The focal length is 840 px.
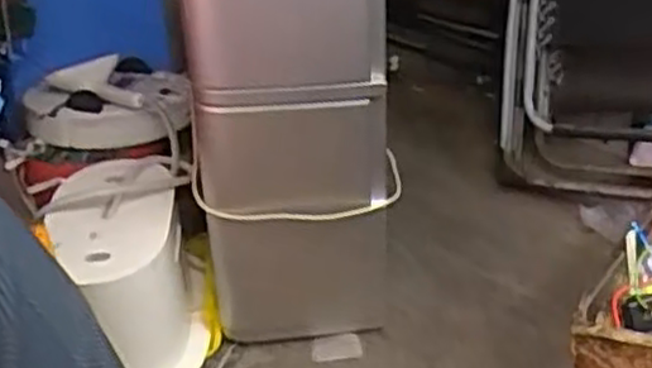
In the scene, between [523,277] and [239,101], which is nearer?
[239,101]

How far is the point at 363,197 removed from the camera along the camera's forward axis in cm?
154.3

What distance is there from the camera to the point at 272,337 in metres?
1.788

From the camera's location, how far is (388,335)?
170.3 centimetres

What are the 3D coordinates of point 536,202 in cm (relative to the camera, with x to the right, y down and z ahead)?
(55.8, 5.3, 217.5)

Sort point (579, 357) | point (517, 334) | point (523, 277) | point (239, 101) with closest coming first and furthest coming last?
point (579, 357) < point (239, 101) < point (517, 334) < point (523, 277)

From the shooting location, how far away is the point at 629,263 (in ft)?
2.533

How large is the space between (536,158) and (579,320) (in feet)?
5.234

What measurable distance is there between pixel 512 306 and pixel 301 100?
2.306 feet

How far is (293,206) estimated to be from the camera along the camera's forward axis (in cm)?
156.2

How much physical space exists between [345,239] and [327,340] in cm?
34.0

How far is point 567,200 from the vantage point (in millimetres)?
2103

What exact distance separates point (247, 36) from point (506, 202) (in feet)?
3.425

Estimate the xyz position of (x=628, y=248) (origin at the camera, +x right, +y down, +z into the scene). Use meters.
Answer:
(0.288, 0.063, 0.769)

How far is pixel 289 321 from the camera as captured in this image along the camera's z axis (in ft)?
5.930

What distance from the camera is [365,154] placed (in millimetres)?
1503

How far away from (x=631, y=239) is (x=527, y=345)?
36.62 inches

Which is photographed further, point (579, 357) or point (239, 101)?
point (239, 101)

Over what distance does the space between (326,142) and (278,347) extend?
1.651ft

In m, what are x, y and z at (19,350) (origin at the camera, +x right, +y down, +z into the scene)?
(-0.055, 0.030, 0.166)

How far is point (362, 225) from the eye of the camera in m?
2.059

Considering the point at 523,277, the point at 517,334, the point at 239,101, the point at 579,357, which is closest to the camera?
the point at 579,357

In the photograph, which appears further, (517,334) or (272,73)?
(517,334)
